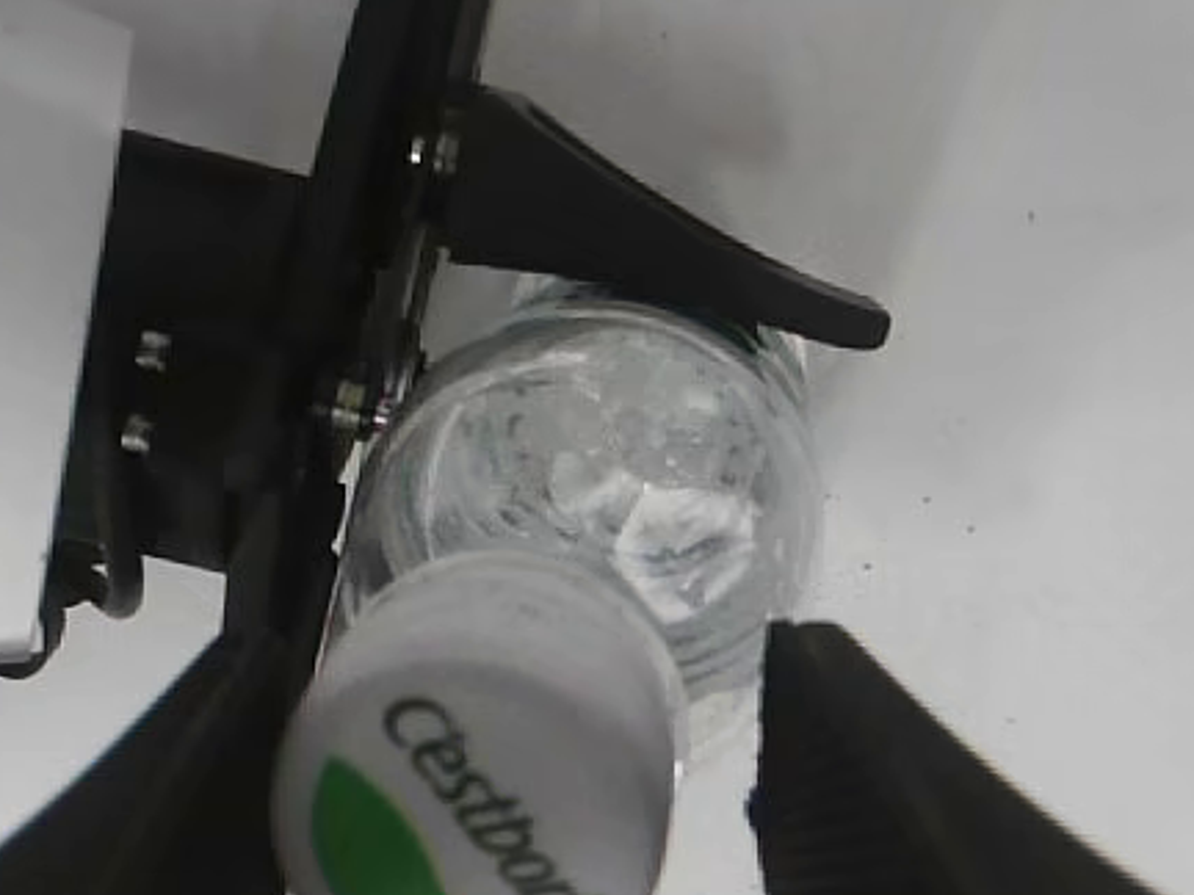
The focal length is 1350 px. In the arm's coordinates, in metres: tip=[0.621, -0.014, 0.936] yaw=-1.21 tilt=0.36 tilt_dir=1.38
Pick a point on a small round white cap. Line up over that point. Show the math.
Small round white cap: pixel (479, 802)
Spot straight below the gripper: (675, 505)
Offset right in the picture ≈ 0.011 m (measured in the arm's xy plane; from this camera angle, the point appears left of the landing spot)
Offset up in the picture ≈ 0.018 m (measured in the arm's xy plane; from this camera angle, the point appears below the landing spot)
Picture right, in the arm's axes = (cos(yaw), sin(yaw)) = (cos(-1.21), sin(-1.21)) = (0.353, -0.936)
Picture up, in the arm's axes = (-sin(yaw), cos(yaw)) = (0.936, 0.353)
Move = offset right · picture right + offset up · picture up = 0.011 · (0.353, -0.936) + 0.018 · (0.936, 0.353) = (0.021, -0.004) m
Target = tip + move = (0.621, -0.014) + (0.021, -0.004) = (0.642, -0.018) m
Length of the move = √(0.021² + (-0.004)²) = 0.021 m
Lined up before moving (within 0.02 m)? 0.021 ≥ 0.02, so no
